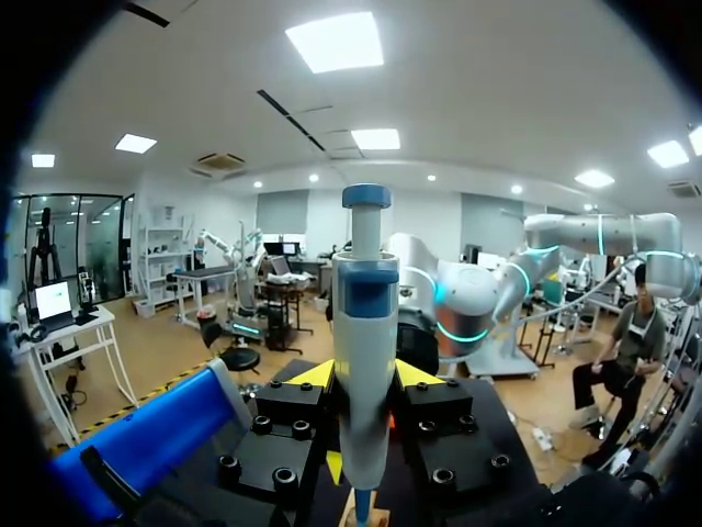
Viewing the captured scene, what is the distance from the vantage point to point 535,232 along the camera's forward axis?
19.35 inches

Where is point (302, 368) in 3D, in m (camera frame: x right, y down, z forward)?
(-0.200, 0.310, 0.714)

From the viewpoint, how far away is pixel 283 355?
2.261 m

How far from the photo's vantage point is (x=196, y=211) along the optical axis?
155.75 inches

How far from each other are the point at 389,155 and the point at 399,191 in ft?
5.661

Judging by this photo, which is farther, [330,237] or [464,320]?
[330,237]

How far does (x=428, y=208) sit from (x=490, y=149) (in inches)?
97.01

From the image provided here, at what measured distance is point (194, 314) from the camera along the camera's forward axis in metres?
3.008

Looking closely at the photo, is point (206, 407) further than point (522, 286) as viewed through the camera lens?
No

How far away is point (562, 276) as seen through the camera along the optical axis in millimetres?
2967

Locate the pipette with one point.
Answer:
(364, 331)

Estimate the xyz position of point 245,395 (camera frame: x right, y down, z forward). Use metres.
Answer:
(-0.877, 0.904, 1.417)

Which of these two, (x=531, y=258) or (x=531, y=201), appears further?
(x=531, y=201)

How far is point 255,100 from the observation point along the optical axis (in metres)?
1.652

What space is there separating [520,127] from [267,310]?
3.713m

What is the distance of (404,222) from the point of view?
513.2 cm

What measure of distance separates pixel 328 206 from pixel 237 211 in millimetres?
2419

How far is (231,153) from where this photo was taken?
2.882 meters
